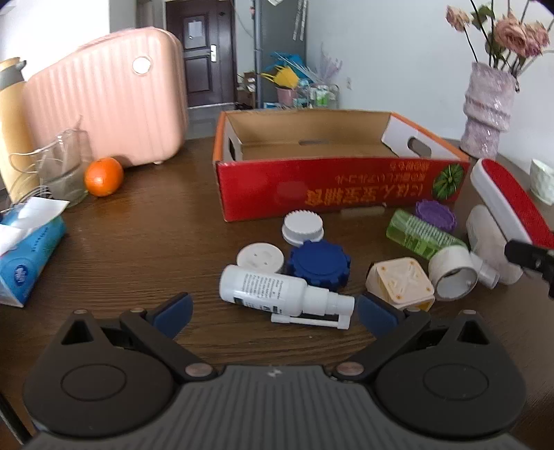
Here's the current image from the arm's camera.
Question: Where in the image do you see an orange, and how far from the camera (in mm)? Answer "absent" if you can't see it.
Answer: (x=104, y=176), 308 mm

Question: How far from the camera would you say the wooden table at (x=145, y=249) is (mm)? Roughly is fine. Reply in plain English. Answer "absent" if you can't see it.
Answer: I'd estimate 243 mm.

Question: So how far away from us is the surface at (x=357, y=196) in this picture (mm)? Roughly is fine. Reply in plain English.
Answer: Around 276 mm.

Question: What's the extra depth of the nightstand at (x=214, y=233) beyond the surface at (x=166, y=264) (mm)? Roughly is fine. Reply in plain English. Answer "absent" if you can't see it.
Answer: absent

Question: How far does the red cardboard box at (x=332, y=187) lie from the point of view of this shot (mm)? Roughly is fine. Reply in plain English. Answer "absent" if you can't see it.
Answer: I'd estimate 263 mm.

